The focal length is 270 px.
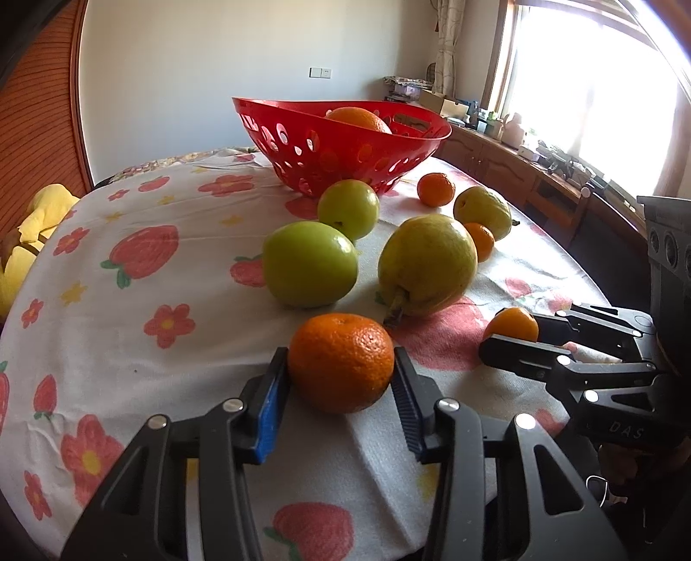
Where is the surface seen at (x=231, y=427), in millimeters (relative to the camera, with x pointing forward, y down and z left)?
(65, 42, 33)

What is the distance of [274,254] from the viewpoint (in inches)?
5.26

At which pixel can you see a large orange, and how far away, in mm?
(340,361), 91 mm

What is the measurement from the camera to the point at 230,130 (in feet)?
5.366

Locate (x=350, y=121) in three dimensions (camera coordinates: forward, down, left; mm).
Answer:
(205, -149, -7)

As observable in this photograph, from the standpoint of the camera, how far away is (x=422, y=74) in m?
1.748

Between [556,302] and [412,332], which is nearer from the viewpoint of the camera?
[412,332]

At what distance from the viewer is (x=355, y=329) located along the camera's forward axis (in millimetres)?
101

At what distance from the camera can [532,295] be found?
19.7cm

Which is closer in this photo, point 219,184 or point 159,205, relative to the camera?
point 159,205

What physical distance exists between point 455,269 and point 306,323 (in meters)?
0.082

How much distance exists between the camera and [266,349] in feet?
0.440

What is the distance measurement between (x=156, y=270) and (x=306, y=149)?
150 millimetres

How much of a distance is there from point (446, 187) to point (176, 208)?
0.296 metres

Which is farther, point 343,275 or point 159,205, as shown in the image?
point 159,205

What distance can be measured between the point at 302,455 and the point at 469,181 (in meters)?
0.459

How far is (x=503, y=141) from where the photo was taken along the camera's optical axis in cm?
124.3

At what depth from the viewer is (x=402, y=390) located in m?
0.092
